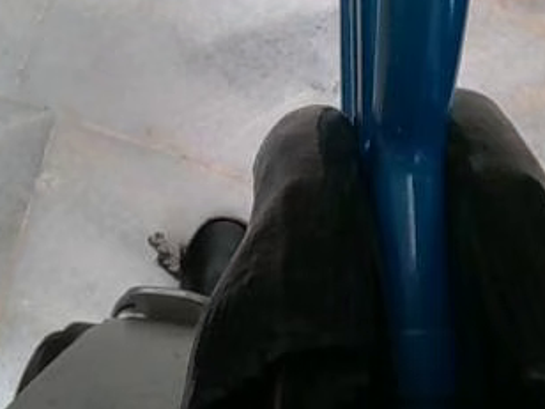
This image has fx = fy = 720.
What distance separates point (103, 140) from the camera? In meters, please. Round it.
It's about 0.64m away.
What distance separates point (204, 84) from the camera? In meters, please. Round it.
It's about 0.64m away.
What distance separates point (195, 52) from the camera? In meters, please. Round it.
It's about 0.64m away.
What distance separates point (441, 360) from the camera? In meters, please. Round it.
It's about 0.07m away.
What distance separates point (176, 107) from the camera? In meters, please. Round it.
It's about 0.64m away.
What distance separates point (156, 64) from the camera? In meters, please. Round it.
It's about 0.64m away.
